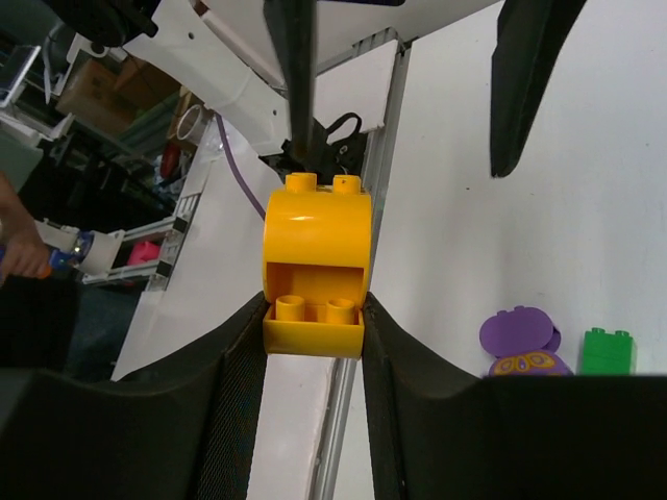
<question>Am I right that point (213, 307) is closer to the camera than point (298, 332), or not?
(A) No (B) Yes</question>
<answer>(A) No</answer>
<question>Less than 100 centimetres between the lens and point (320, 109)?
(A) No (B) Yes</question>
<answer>(B) Yes</answer>
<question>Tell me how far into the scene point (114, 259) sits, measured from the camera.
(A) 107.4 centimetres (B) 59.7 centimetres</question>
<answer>(A) 107.4 centimetres</answer>
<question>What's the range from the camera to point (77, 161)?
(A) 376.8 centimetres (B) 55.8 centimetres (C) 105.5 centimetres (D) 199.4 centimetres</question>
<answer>(D) 199.4 centimetres</answer>
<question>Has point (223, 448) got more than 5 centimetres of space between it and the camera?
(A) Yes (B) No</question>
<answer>(A) Yes</answer>
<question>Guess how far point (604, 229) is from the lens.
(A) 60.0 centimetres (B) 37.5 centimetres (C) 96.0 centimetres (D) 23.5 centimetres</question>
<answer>(B) 37.5 centimetres</answer>
